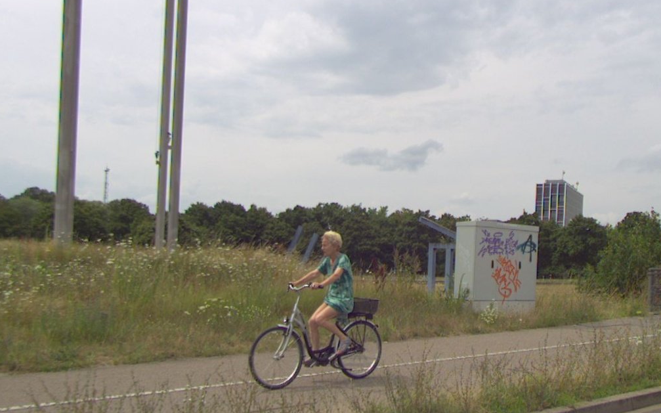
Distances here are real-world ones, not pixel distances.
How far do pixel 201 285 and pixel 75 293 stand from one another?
2.20m

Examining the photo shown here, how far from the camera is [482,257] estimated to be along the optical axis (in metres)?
14.0

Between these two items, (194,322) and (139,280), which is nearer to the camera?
(194,322)

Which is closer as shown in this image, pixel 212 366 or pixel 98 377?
pixel 98 377

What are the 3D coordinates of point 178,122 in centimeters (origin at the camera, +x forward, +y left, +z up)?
(1846, 411, 217)

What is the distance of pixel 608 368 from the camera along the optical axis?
24.2 feet

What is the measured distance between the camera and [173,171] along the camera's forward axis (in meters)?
18.4

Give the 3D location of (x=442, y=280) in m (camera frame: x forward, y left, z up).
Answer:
(16.26, -2.84, -1.82)

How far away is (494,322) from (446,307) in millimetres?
1202

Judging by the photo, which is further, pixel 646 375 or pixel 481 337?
pixel 481 337

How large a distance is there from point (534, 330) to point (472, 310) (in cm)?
119

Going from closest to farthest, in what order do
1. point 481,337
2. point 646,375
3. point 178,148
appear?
point 646,375, point 481,337, point 178,148

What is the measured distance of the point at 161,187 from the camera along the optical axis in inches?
857

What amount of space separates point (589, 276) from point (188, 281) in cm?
1399

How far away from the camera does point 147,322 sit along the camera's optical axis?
999 centimetres

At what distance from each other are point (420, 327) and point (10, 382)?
21.3 feet

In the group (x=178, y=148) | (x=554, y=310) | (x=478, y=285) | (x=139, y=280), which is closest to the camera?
(x=139, y=280)

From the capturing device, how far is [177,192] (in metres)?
18.4

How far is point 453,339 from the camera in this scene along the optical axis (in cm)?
1046

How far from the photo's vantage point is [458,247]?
1435 centimetres

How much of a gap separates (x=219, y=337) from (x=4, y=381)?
9.45ft

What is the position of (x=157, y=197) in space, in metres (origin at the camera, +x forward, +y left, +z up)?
(21.61, 5.53, 0.23)

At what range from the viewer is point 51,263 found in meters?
13.9
